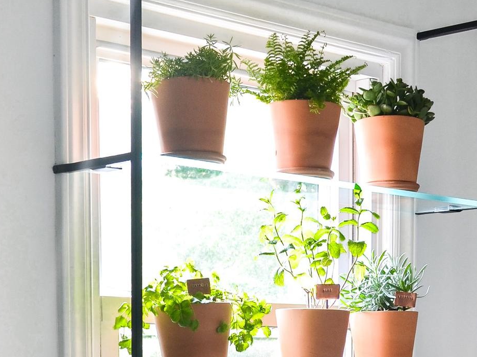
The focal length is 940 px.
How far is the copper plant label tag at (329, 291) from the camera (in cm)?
179.1
